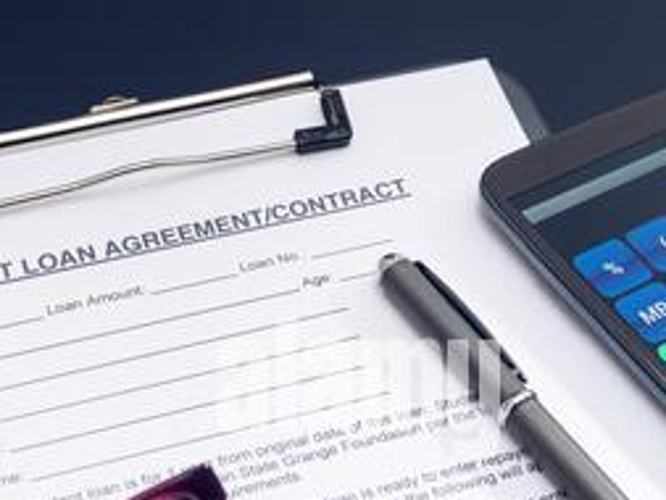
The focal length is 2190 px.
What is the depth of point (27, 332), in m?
0.56
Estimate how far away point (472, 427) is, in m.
0.55
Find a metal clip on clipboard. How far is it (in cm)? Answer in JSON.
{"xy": [106, 119], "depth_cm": 59.6}
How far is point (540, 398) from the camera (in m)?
0.55
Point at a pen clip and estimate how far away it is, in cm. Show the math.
Pixel: (469, 319)
Endpoints: (417, 261), (525, 382)
Apparent span = sqrt((525 - 417)^2 + (382 - 261)^2) = 162 px
Actual span: about 4.1 cm
Depth = focal length * actual span / apparent span = 2190 * 4.1 / 162 = 55.4 cm
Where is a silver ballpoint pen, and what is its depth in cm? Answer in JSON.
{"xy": [554, 446], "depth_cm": 53.6}
